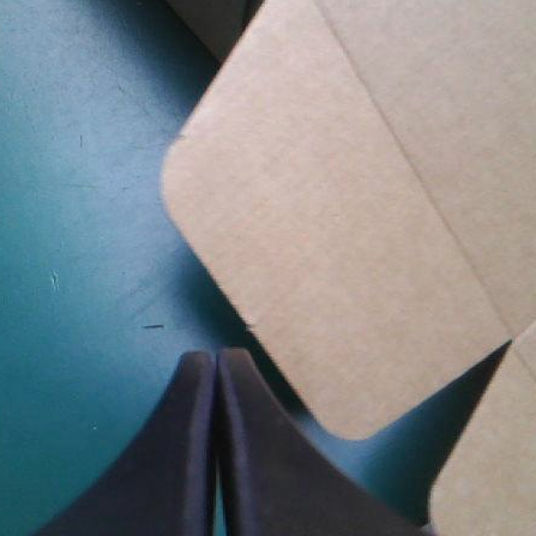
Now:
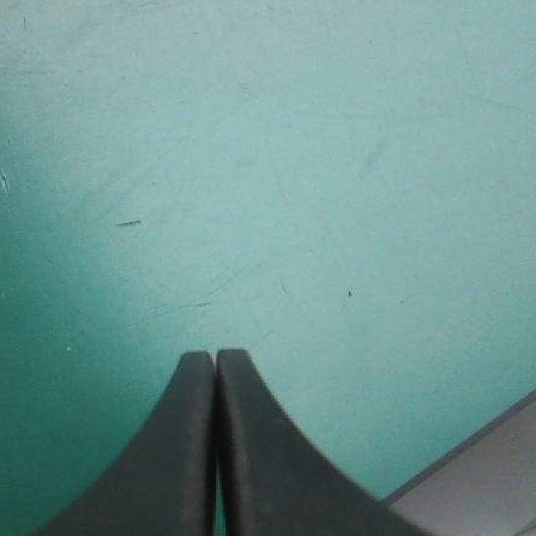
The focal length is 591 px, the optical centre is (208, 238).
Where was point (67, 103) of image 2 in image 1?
[111, 216]
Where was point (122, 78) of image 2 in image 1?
[158, 199]
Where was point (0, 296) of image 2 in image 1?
[44, 379]
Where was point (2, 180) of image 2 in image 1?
[53, 278]
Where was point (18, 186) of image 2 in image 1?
[65, 285]
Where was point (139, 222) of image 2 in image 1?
[161, 326]
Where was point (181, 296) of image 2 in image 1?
hidden
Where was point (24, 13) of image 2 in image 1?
[81, 132]
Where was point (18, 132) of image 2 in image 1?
[69, 237]
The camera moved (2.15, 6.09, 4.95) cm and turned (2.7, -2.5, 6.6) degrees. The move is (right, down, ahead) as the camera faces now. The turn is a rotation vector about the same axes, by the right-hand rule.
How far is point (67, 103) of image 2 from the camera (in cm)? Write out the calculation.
Same point in image 1: (111, 216)
Lens distortion: small
Corrected for the turn = (111, 216) rotated by (-2.7, 2.5, -6.6) degrees = (137, 254)
Parallax in y = 254 - 103 = 151 px
Pixels from centre = 254 - 238 = 16 px
Depth = (focal length * move down - pixels from centre * move ahead) / parallax = (591 * 6.09 - 16 * 4.95) / 151 = (3599.19 - 79.2) / 151 = 3519.99 / 151 = 23.3 cm
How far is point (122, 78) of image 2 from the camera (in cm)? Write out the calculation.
Same point in image 1: (158, 199)
Lens distortion: small
Corrected for the turn = (158, 199) rotated by (-2.7, 2.5, -6.6) degrees = (181, 231)
Parallax in y = 231 - 78 = 153 px
Pixels from centre = 231 - 238 = -7 px
Depth = (focal length * move down - pixels from centre * move ahead) / parallax = (591 * 6.09 - (-7) * 4.95) / 153 = (3599.19 - (-34.65)) / 153 = 3633.84 / 153 = 23.8 cm
